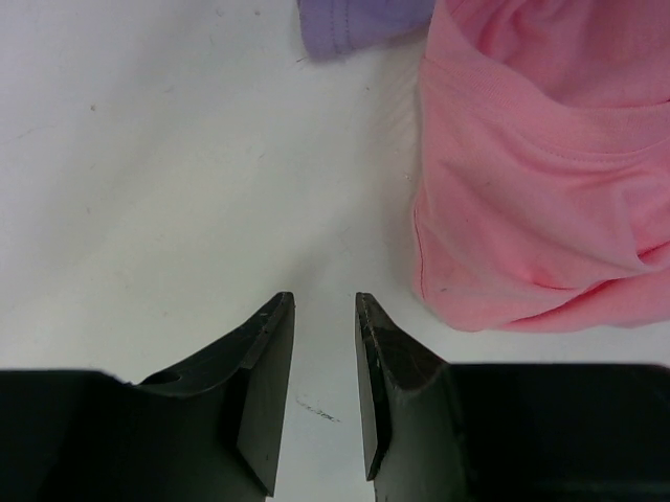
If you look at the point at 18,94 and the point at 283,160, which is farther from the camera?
the point at 18,94

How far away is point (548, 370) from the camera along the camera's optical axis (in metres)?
0.034

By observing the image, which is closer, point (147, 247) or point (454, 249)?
point (454, 249)

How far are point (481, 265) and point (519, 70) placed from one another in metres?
0.080

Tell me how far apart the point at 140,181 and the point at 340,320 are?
12.8 centimetres

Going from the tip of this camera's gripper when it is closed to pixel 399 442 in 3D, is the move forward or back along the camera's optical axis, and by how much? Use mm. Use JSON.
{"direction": "back", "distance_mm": 94}

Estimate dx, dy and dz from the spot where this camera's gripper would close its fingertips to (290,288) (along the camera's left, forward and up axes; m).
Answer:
(0.019, 0.062, 0.000)

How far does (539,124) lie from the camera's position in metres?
0.137

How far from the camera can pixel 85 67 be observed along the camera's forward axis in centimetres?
20.7

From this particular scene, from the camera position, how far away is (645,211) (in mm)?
142

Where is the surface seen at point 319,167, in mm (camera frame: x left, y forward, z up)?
(9, 195, 42)

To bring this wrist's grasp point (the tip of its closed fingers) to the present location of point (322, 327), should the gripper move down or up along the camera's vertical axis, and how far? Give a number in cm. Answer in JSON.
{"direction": "down", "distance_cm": 2.1}

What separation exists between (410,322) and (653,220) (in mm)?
107

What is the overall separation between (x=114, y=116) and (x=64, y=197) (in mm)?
57

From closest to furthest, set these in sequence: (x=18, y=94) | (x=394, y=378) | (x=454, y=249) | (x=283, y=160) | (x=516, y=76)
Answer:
1. (x=394, y=378)
2. (x=516, y=76)
3. (x=454, y=249)
4. (x=283, y=160)
5. (x=18, y=94)

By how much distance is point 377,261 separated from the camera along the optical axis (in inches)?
7.85

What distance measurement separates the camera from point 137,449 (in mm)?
44

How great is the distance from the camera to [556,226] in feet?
0.456

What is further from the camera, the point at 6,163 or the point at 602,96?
the point at 6,163

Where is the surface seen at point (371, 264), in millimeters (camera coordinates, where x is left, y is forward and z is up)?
(-16, 200, -4)

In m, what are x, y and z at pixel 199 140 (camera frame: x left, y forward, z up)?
(0.069, 0.204, 0.058)

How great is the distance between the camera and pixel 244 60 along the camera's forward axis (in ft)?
0.626

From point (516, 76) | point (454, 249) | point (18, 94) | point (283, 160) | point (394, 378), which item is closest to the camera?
point (394, 378)

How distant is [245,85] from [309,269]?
94 millimetres

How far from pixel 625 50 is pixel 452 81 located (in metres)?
0.063

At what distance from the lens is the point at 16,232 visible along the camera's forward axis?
23.9cm

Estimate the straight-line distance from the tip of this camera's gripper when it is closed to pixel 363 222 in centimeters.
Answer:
6.0
